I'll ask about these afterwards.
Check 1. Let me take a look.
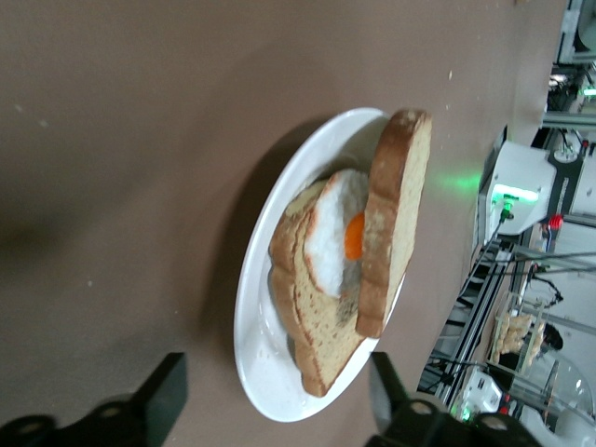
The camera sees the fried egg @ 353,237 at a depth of 0.247 m.
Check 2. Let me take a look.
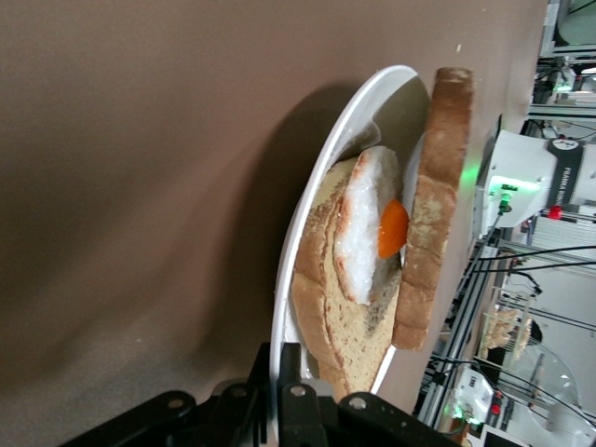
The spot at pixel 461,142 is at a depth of 0.152 m.
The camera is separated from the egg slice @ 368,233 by 0.181 m.
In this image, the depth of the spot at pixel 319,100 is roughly 0.187 m.
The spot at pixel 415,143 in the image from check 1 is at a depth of 0.221 m.
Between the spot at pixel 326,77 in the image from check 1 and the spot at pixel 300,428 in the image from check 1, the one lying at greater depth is the spot at pixel 300,428 in the image from check 1.
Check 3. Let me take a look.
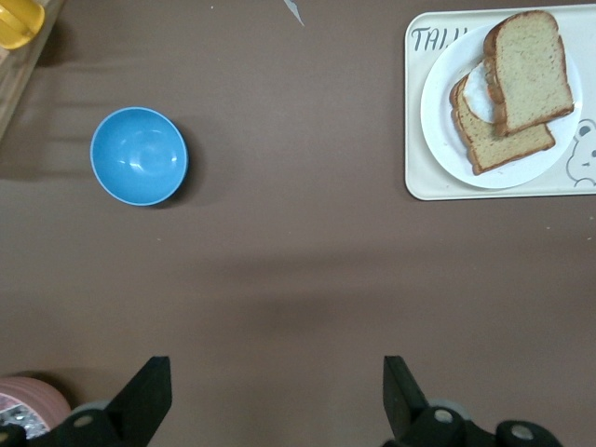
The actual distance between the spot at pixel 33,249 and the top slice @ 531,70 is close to 0.780 m.
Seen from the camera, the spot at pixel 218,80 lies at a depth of 0.534 m.
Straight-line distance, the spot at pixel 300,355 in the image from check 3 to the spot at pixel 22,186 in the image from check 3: 0.517 m.
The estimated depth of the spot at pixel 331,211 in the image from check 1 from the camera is 0.234 m.
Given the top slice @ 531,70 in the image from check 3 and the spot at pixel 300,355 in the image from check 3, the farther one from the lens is the spot at pixel 300,355 in the image from check 3.
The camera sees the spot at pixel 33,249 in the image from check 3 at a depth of 0.576 m.
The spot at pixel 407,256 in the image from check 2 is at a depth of 0.180 m.
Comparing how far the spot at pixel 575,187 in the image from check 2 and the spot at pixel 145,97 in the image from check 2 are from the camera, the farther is the spot at pixel 575,187 in the image from check 2.
